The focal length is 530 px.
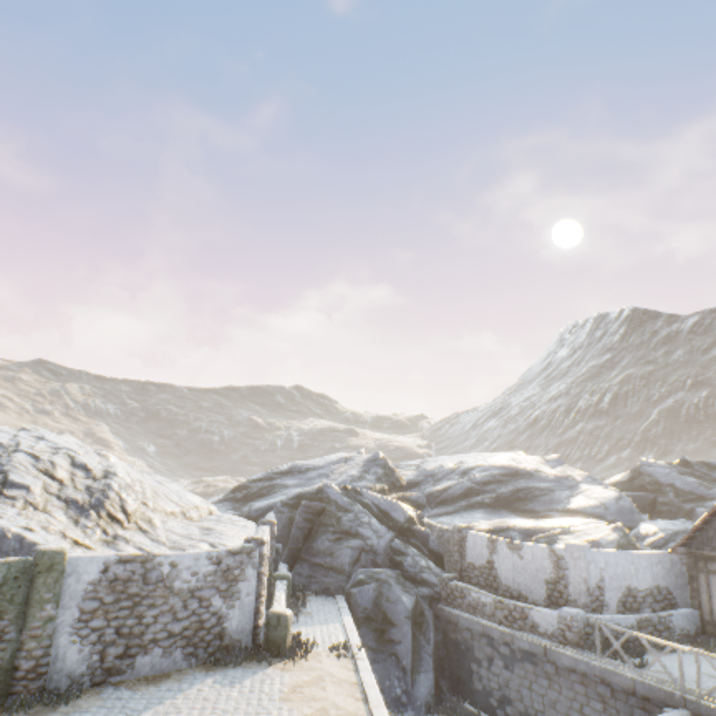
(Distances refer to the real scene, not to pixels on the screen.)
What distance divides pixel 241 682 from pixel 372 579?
10.2m

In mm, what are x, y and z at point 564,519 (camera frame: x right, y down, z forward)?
(11593, 9133, 30789)

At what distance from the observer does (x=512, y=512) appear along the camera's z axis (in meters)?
33.1

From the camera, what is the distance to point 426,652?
2207cm

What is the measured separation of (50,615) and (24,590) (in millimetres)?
863

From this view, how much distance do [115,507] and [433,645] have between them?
13.9m

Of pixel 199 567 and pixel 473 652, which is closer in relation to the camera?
pixel 199 567

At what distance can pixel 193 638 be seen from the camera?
49.7 ft

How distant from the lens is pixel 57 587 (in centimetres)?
1298

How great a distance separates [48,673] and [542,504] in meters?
28.1

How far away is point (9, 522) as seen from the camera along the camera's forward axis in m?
15.3

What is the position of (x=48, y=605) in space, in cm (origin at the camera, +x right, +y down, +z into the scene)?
(-734, 589, 1283)

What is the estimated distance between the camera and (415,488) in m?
36.9

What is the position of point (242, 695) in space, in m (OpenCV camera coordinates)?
(-2.82, 8.21, 13.41)

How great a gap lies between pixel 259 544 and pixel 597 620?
10866 millimetres

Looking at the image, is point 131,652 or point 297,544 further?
point 297,544

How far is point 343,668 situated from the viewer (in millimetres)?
15524

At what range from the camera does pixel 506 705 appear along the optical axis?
64.4 feet

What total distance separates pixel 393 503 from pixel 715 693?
49.9 feet

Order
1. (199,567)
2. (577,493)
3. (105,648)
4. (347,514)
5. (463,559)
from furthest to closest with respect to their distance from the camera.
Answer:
1. (577,493)
2. (347,514)
3. (463,559)
4. (199,567)
5. (105,648)

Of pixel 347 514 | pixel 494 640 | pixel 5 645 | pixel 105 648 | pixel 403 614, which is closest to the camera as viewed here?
pixel 5 645

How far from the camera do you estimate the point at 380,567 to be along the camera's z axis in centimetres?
2443

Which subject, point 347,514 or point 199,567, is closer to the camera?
point 199,567
